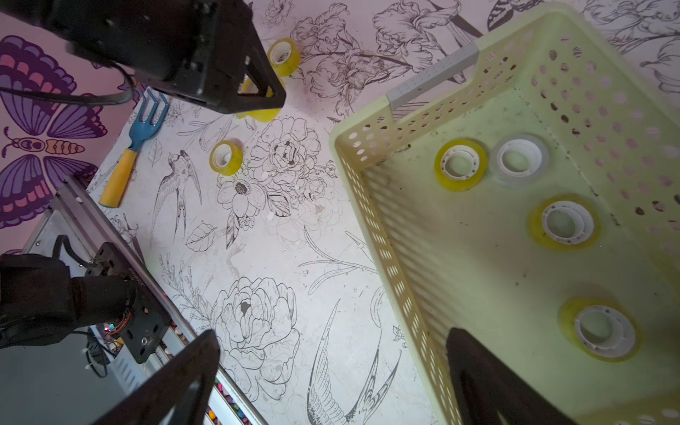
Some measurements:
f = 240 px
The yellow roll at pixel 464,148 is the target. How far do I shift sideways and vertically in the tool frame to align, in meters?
Right by 0.134 meters, then up by 0.030 meters
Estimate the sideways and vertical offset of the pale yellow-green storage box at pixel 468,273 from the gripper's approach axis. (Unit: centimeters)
Right by 13.3 centimeters, then down by 7.2 centimeters
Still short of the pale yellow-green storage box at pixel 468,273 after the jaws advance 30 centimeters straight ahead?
No
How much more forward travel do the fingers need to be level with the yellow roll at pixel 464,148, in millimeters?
Roughly 189 millimeters
